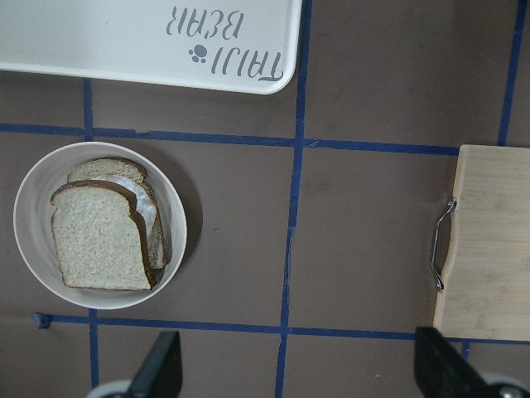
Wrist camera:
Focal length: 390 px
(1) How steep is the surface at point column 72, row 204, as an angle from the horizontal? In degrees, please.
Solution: 12°
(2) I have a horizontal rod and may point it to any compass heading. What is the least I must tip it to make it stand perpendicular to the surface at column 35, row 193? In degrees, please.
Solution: 45°
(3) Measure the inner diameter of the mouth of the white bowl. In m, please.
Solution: 0.190 m
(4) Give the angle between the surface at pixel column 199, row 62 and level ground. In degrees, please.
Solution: 0°
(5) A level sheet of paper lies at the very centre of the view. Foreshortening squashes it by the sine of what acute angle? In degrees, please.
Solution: 79°
